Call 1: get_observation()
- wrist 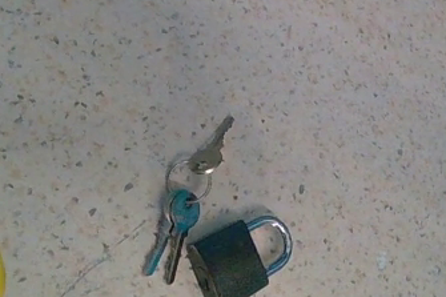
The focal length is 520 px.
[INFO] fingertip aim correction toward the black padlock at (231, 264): 1cm left; 11cm down
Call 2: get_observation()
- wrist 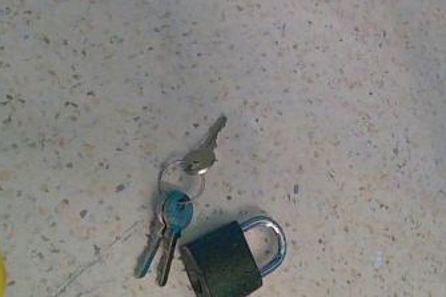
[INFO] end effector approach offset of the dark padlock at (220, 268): 9cm
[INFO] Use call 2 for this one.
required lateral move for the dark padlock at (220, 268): left
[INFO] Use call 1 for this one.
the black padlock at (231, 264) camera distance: 23cm
